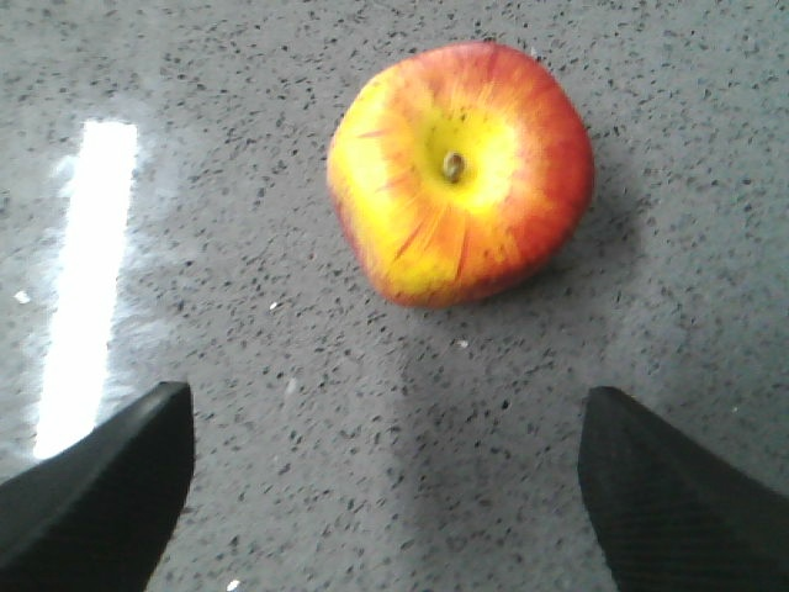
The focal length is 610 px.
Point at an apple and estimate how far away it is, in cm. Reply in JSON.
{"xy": [461, 163], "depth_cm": 14.8}
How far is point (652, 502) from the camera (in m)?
0.09
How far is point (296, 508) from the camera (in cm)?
19.8
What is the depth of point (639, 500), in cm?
9.3
